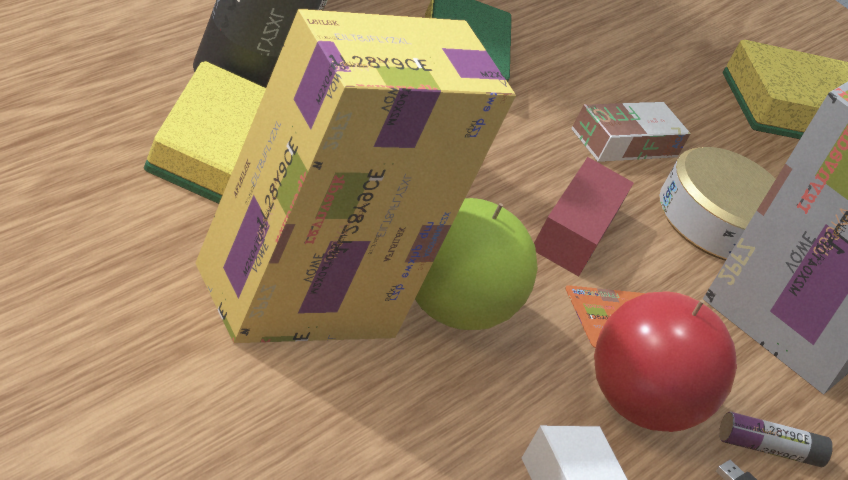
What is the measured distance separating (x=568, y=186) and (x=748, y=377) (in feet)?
0.54

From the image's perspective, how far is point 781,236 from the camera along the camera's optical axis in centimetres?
121.4

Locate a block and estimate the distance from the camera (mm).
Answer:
[582,216], 1233 mm

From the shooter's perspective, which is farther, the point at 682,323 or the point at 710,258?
the point at 710,258

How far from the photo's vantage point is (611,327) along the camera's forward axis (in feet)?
3.67

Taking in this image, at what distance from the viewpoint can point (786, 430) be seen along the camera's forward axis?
1.16 metres

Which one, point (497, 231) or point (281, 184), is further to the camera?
point (497, 231)

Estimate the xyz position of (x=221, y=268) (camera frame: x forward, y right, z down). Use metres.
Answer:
(1.074, -0.109, 0.015)

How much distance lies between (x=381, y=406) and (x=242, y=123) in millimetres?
208

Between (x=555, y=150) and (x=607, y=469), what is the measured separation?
331mm

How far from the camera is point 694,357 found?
3.590ft

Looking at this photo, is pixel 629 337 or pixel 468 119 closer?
pixel 468 119

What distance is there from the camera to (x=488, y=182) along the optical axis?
1.27m

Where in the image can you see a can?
(713, 197)

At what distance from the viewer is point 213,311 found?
107.7 cm

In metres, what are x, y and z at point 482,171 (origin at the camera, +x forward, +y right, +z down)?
(1.280, 0.038, -0.044)

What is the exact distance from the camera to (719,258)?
130.5 cm

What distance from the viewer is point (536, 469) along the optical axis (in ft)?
3.49

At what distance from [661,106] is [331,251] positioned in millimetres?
414
